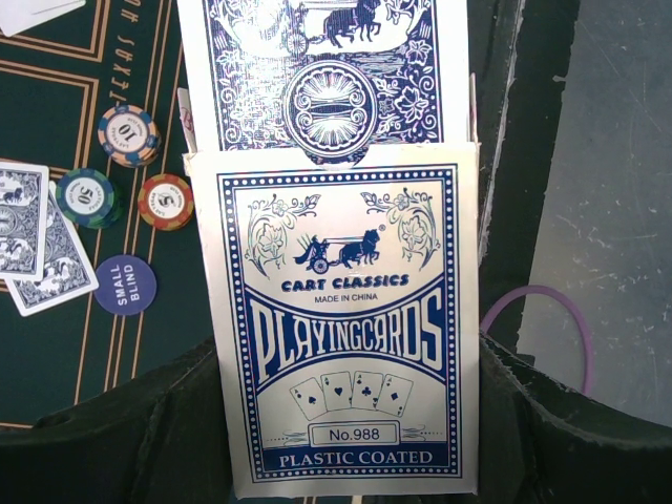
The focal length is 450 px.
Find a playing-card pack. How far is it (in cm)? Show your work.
Pixel: (340, 247)
Endpoints: (214, 324), (476, 317)
Span in the image = √((476 − 214)² + (324 − 317)²) = 262 px
True span ≈ 6.1 cm
Depth = focal length × true span / span in the image = 450 × 6.1 / 262 = 10.5 cm
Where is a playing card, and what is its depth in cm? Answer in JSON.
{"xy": [3, 188], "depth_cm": 33.4}
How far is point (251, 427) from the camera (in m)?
0.082
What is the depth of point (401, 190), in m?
0.102
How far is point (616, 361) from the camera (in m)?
0.398
